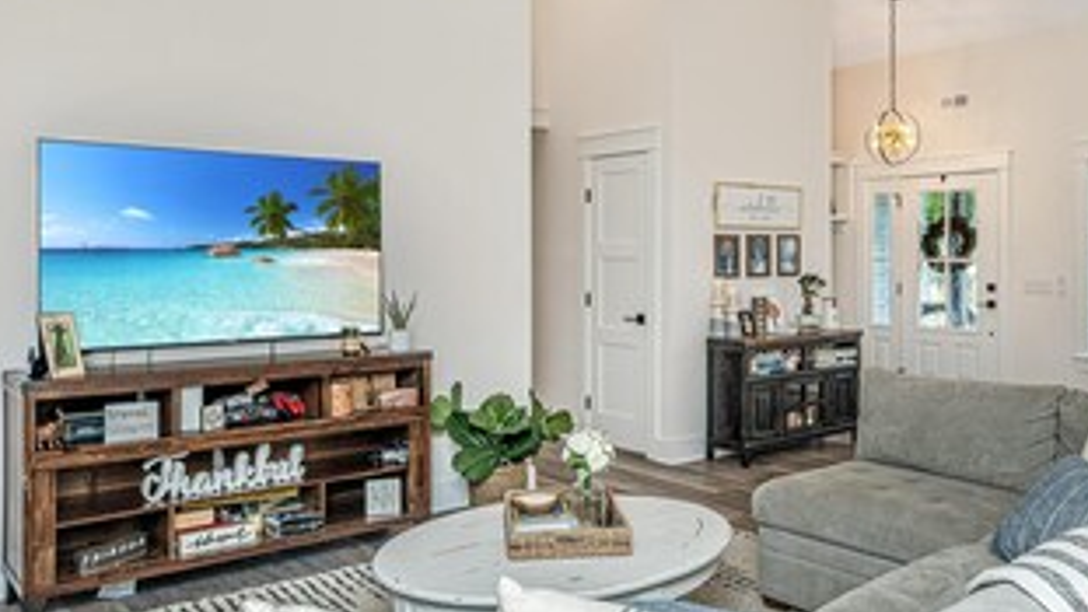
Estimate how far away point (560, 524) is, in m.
2.807
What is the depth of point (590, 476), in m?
2.846
